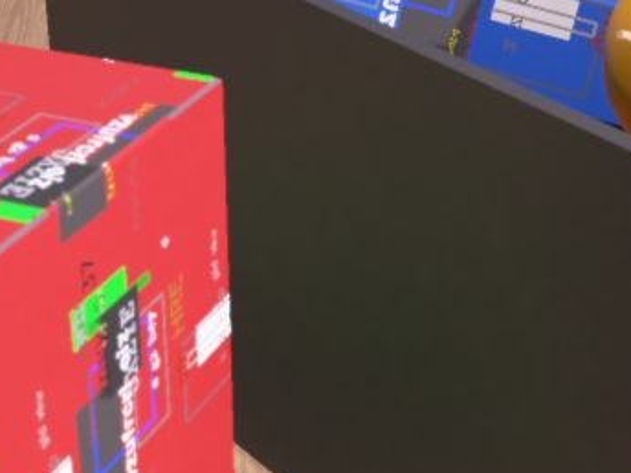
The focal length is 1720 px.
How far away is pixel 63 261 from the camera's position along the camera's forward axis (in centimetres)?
28.9

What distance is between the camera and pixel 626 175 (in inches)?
15.48

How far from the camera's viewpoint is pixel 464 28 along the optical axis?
1.795 ft

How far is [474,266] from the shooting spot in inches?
17.71
